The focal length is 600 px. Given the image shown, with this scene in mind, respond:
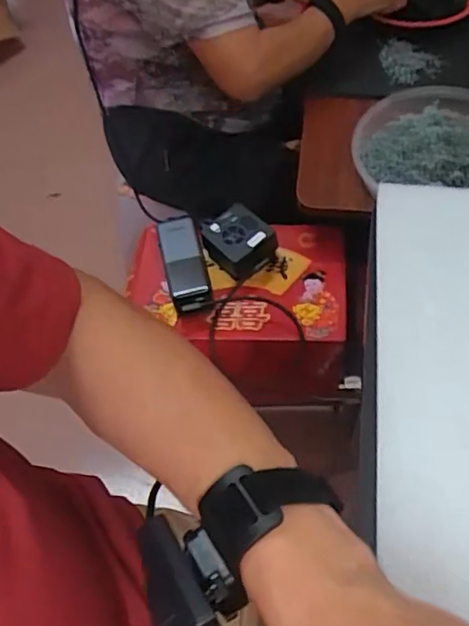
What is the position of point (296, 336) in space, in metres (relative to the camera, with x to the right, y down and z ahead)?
(0.077, 0.030, 0.747)

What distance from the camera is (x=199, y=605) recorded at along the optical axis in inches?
10.18

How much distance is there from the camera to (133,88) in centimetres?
93.0

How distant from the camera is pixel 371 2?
92.4cm

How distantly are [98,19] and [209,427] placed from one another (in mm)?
794

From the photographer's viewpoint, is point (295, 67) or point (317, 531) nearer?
point (317, 531)

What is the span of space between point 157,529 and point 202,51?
71.4cm

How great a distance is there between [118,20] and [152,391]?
733 mm

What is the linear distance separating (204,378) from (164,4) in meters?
0.661

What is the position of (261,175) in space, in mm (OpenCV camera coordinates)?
(46, -231, 1014)

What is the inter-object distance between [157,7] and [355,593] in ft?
2.607

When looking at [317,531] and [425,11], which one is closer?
[317,531]

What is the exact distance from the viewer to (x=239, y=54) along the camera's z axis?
0.822 metres

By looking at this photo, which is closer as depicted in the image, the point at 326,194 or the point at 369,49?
the point at 326,194

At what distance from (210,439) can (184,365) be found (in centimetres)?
5.3

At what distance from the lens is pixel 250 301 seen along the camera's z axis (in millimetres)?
768

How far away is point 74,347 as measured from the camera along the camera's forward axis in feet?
1.116

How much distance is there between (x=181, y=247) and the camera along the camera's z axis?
0.809m

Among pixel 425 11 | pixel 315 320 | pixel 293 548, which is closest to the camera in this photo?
pixel 293 548

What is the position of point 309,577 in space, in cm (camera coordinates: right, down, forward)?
(3.2, 11.2, 24.6)

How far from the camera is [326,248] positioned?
2.761 feet

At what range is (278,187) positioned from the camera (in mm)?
1017

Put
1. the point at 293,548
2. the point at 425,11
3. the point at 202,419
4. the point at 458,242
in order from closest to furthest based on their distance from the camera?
the point at 293,548 < the point at 202,419 < the point at 458,242 < the point at 425,11
